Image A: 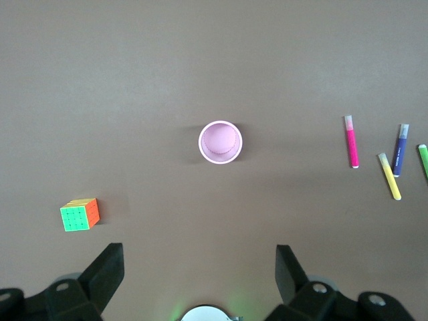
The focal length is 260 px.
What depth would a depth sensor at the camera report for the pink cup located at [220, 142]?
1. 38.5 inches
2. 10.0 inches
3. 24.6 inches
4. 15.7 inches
3

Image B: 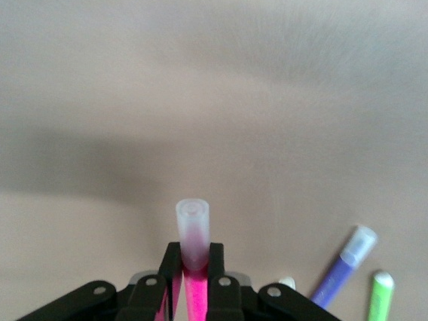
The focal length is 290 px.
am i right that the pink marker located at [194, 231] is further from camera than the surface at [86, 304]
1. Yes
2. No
1

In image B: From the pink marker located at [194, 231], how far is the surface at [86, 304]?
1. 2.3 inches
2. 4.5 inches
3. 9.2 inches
1

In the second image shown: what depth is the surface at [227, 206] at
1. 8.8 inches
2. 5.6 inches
1

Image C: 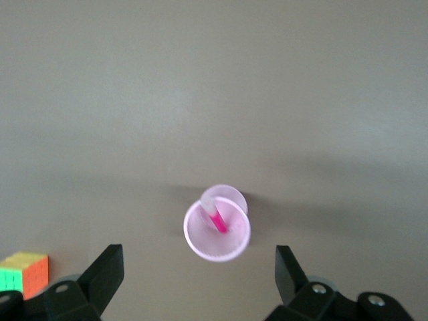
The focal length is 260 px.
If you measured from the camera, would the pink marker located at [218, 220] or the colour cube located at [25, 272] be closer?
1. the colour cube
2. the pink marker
2

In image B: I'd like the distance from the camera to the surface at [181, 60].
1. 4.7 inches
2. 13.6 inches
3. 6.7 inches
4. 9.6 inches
3

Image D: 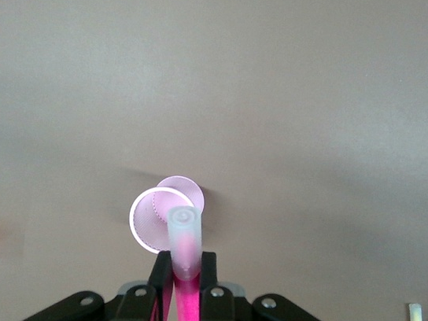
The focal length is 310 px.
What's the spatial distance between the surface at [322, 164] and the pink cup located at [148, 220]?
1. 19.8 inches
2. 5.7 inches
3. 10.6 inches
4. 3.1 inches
3

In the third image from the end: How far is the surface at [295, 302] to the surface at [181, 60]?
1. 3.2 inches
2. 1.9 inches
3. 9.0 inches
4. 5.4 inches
4

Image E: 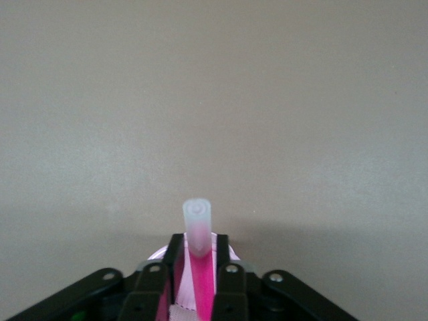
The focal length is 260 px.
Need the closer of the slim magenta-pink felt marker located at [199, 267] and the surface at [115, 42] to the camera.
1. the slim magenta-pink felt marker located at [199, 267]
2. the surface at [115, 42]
1

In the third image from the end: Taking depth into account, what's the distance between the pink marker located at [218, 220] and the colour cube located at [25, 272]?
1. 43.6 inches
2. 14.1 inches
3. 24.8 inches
2

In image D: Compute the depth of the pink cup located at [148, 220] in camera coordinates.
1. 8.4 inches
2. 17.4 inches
2

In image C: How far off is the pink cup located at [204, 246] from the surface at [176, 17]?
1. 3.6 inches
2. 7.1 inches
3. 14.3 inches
3

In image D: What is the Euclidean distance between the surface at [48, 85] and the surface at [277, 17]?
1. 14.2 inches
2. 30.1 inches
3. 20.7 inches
1

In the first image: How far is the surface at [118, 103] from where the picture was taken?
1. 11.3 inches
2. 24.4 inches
2

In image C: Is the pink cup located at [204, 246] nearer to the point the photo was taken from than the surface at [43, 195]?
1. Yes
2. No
1

